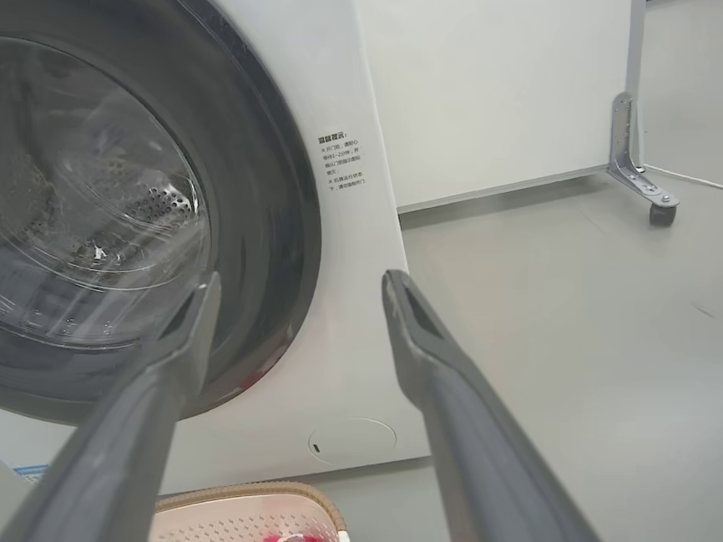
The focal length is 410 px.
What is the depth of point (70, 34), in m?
0.296
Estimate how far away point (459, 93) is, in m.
0.922
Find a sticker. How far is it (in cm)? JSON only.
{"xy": [339, 148], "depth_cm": 33.6}
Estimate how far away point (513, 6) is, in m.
0.811
